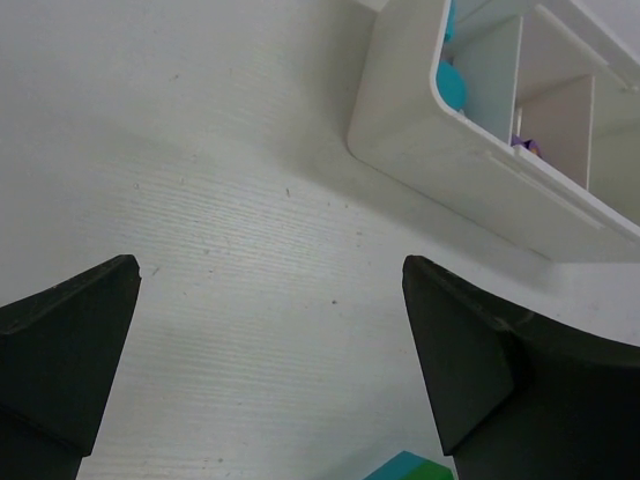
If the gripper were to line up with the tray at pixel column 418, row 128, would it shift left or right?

right

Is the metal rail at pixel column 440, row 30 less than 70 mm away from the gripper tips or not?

no metal rail in view

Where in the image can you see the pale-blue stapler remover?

no pale-blue stapler remover in this image

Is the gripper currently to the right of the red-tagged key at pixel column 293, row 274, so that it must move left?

not in this picture

